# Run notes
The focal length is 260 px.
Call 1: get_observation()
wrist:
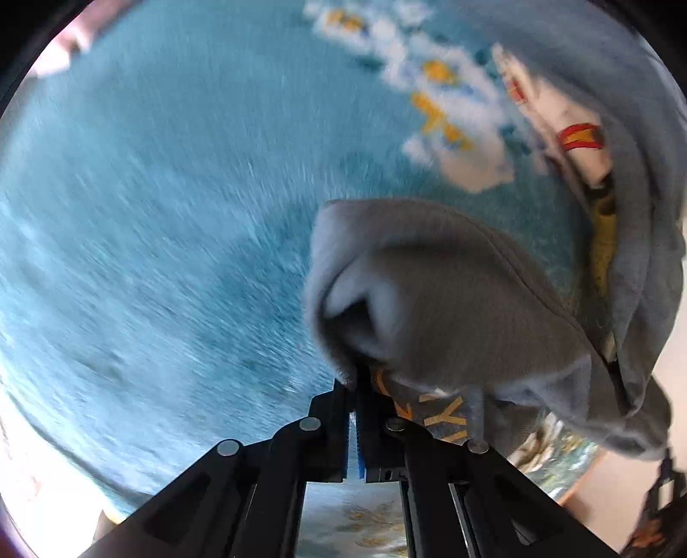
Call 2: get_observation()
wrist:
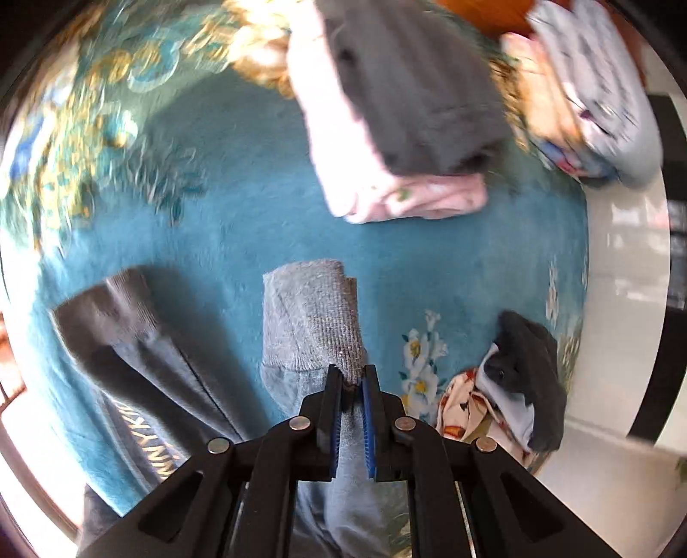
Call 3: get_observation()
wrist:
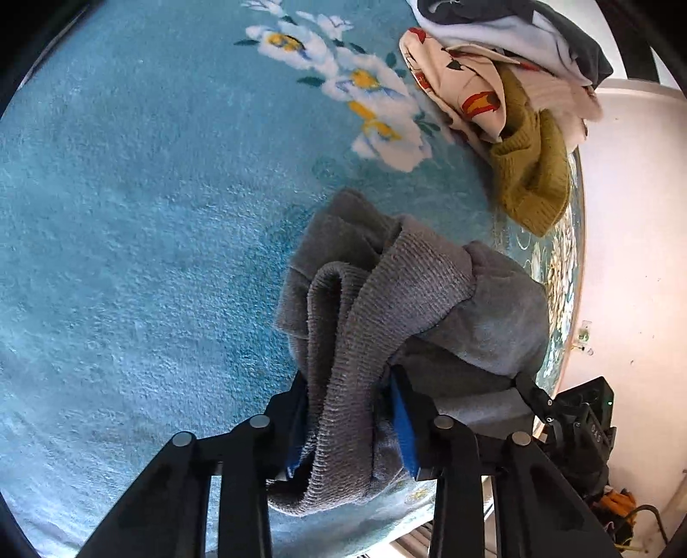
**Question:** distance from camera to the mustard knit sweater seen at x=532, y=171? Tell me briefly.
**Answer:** Depth: 0.211 m.

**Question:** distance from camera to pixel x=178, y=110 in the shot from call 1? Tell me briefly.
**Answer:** Depth: 0.081 m.

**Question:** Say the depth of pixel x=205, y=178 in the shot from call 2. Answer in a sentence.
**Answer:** The camera is 0.191 m from pixel x=205, y=178 in the shot from call 2.

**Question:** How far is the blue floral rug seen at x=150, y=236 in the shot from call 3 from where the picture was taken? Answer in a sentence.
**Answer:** I'd estimate 0.104 m.

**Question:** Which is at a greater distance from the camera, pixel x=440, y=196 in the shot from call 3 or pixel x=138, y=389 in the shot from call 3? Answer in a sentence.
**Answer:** Pixel x=440, y=196 in the shot from call 3 is the farther one.

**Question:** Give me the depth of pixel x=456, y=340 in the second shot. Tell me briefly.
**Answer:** 0.381 m or so.

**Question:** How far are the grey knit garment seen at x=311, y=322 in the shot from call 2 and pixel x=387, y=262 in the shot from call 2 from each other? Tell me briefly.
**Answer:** Approximately 0.182 m.

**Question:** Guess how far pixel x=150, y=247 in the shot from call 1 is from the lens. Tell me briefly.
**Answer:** 0.096 m, roughly.

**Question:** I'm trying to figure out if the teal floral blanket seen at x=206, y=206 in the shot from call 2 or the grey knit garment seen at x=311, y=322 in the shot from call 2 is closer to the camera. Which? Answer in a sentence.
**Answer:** It looks like the grey knit garment is nearer.

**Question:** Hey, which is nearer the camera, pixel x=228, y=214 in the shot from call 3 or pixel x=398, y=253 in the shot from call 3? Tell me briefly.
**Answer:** Looks like pixel x=398, y=253 in the shot from call 3.

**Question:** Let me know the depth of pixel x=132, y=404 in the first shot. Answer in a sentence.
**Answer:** I'd estimate 0.110 m.

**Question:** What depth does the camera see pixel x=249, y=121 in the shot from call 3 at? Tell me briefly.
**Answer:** Depth: 0.120 m.

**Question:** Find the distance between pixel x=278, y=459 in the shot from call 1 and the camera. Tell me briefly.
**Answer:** Maybe 0.058 m.

